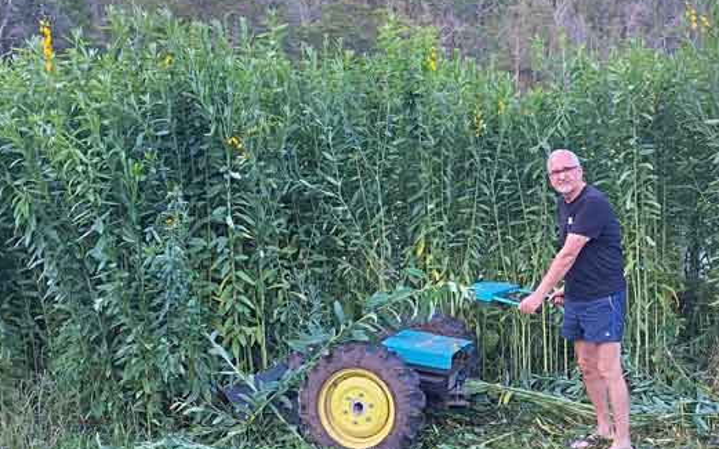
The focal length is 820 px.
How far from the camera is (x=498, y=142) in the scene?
551cm

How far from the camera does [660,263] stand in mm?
5513

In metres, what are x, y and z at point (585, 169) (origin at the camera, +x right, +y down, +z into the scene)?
(1.54, -0.37, 5.48)

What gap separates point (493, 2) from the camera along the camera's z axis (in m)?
46.5

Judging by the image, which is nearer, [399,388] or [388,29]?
[399,388]

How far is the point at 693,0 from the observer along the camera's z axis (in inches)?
216

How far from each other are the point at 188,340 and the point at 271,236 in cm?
77

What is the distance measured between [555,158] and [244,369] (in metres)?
2.29

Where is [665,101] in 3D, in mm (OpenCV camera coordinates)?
(2046, -820, 5326)

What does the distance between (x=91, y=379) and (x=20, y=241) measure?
93 centimetres

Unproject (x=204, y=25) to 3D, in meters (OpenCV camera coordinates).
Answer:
(-0.94, -1.22, 5.10)

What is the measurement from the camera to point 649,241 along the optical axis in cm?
532

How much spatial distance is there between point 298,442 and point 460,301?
3.92ft

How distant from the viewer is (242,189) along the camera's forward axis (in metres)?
4.98

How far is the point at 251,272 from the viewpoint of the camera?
16.9 ft

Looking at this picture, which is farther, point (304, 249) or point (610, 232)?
point (304, 249)

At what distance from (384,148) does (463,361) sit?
1.45 meters

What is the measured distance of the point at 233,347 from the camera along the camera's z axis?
16.2ft

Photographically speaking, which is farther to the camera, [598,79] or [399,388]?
[598,79]

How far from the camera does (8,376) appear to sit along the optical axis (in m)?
5.47

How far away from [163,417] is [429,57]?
284 cm
